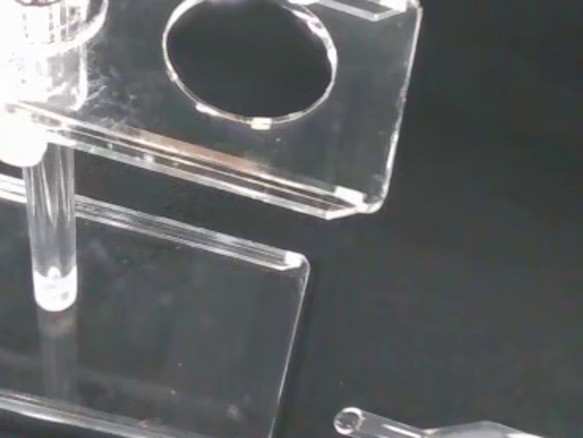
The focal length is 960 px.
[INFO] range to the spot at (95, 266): 42.4 centimeters
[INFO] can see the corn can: no
